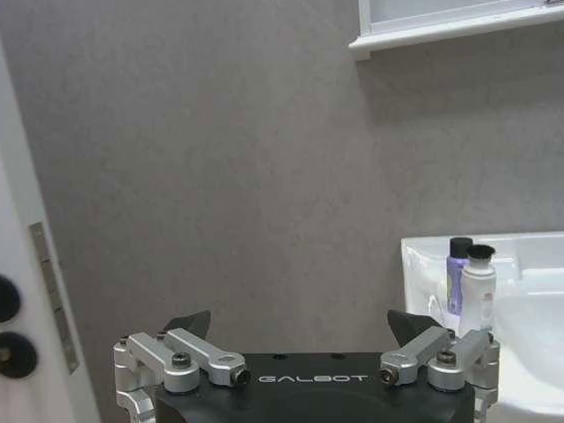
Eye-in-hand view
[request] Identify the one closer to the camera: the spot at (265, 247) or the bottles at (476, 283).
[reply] bottles at (476, 283)
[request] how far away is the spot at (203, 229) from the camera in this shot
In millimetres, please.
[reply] 910
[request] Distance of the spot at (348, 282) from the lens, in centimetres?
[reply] 87.0
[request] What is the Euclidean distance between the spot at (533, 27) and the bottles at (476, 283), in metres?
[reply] 0.474
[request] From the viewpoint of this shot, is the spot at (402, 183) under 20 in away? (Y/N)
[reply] N
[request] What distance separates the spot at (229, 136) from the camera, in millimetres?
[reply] 845
